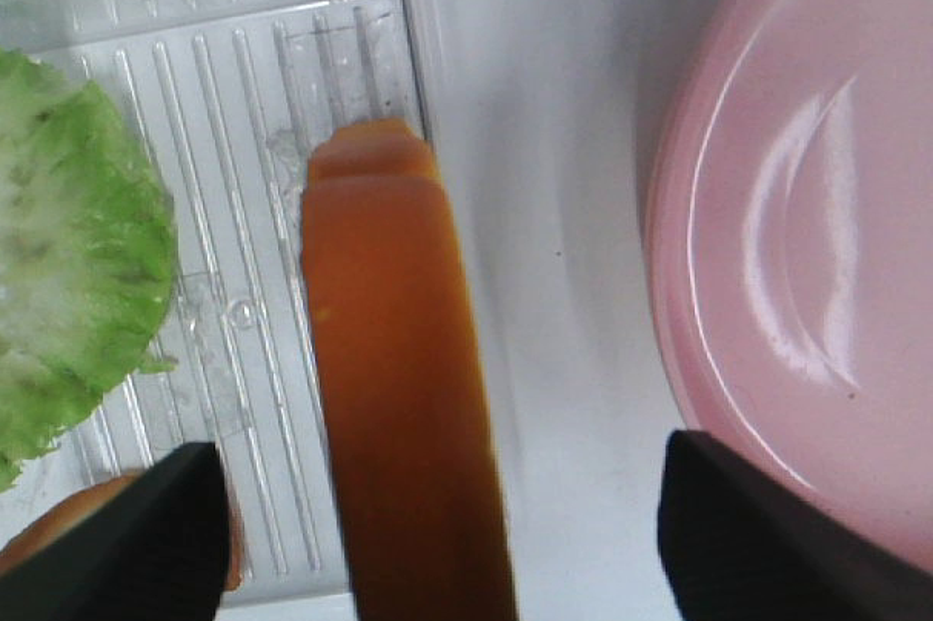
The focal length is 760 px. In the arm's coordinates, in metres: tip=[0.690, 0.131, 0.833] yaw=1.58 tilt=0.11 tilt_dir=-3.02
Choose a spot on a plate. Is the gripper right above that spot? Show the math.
Plate: at (790, 220)
Where the gripper would land: (437, 490)
Gap right in the picture ~ 0.095 m
Gap up in the picture ~ 0.030 m
Picture right, in the arm's axes = (cos(yaw), sin(yaw)) = (cos(1.58), sin(1.58)) = (-0.009, 1.000)
Picture up, in the arm's axes = (-sin(yaw), cos(yaw)) = (-1.000, -0.009)
Move = gap right * picture right + gap up * picture up = 0.095 * (-0.009, 1.000) + 0.030 * (-1.000, -0.009) = (-0.031, 0.095) m
New position = tip + move = (0.690, 0.131) + (-0.031, 0.095) = (0.659, 0.226) m
Length of the move = sqrt((-0.031)**2 + 0.095**2) = 0.100 m
Lined up (within 0.02 m)? 0.100 >= 0.02, so no
